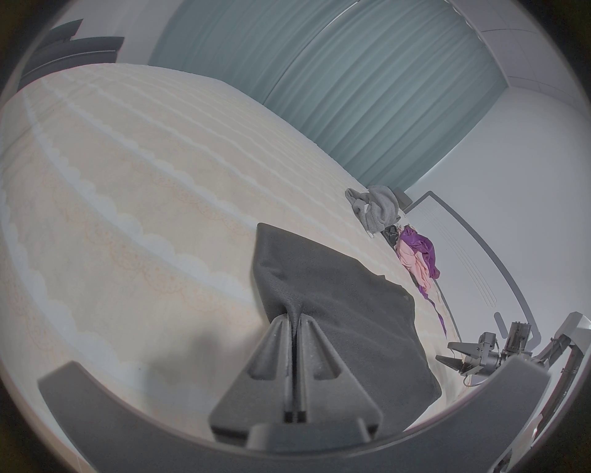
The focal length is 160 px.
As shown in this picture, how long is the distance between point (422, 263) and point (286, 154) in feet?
1.950

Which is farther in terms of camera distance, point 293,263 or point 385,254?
point 385,254

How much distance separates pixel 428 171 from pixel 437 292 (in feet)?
4.365

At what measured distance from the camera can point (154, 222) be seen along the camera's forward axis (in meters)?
0.096

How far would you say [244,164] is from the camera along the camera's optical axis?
0.749 feet

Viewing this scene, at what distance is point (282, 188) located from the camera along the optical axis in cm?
25.6

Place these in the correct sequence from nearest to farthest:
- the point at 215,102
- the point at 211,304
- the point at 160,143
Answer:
the point at 211,304, the point at 160,143, the point at 215,102

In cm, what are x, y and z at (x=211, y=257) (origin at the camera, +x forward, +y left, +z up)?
(11.3, 6.4, -1.6)

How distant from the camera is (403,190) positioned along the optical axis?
5.144 ft

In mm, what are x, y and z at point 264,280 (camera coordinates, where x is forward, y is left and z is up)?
(115, 22, -32)

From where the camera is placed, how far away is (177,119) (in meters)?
0.190

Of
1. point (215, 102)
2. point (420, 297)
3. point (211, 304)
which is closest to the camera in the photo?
point (211, 304)

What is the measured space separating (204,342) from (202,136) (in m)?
0.270

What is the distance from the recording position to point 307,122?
1.256 metres

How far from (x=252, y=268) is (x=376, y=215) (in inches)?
15.56

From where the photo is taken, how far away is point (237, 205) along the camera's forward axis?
0.545ft

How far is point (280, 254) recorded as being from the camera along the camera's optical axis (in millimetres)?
144

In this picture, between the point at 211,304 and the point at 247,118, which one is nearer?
the point at 211,304

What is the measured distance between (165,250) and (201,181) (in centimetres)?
9.1

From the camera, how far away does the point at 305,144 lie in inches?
28.93

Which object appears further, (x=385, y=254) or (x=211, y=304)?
(x=385, y=254)

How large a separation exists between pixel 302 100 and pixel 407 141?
3.534 ft

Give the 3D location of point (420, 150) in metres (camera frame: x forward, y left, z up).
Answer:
(1.243, -1.281, 0.877)
